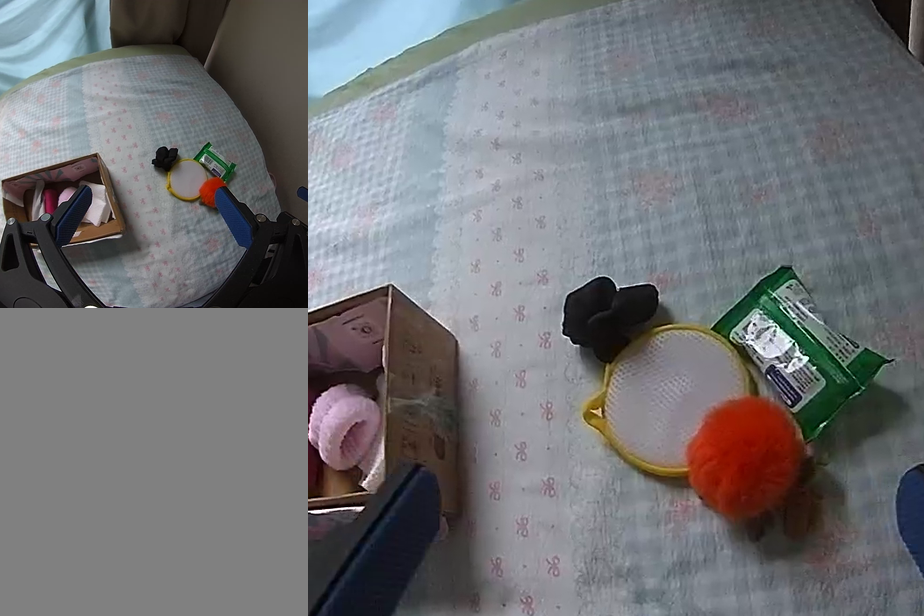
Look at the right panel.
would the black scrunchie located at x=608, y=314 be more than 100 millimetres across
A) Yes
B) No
B
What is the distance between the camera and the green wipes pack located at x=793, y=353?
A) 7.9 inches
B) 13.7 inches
B
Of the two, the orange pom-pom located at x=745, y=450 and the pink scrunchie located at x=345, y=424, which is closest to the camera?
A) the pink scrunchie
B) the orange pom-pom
B
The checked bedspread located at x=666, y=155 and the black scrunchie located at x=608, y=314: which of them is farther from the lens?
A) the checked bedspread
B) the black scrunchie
A
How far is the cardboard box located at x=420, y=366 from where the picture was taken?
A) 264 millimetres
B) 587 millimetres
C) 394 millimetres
C
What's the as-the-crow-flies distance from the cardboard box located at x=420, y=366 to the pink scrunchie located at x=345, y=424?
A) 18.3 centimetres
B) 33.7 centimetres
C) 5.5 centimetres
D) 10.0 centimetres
D
